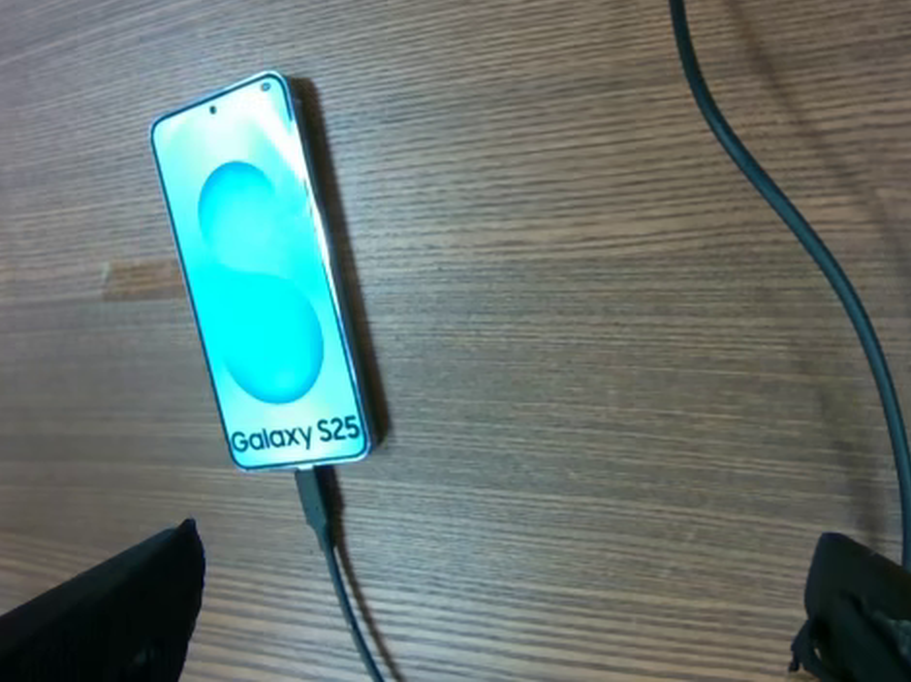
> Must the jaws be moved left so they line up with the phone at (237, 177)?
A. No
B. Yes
B. Yes
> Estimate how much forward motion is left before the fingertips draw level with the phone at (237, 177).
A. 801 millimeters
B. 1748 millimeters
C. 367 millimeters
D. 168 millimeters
D. 168 millimeters
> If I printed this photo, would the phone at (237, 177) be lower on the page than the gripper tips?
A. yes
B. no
B. no
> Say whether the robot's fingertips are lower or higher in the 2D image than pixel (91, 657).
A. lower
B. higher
B. higher
